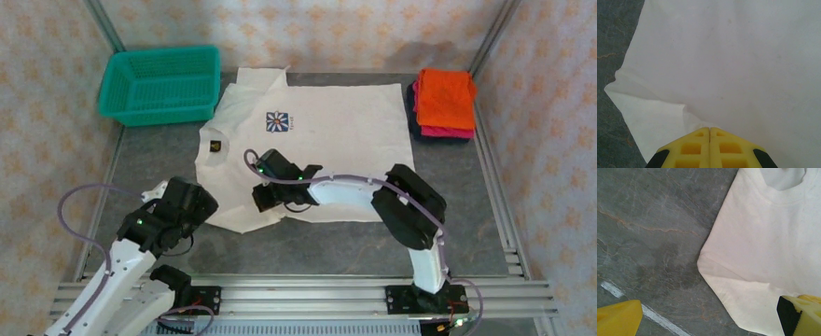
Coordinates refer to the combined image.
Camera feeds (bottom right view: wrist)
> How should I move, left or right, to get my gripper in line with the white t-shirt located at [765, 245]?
Right
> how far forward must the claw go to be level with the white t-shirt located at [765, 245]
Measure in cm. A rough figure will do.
Approximately 14 cm
